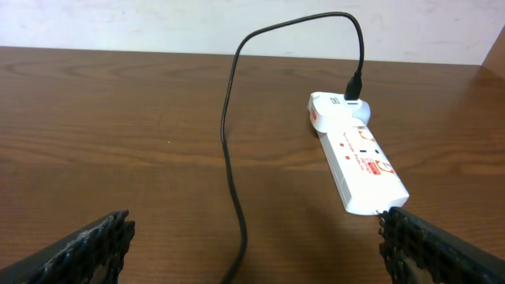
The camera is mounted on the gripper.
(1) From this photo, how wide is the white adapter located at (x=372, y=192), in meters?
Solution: I'd put it at 0.065 meters.
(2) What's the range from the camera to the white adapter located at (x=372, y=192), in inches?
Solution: The camera is 9.9 inches from the white adapter located at (x=372, y=192).
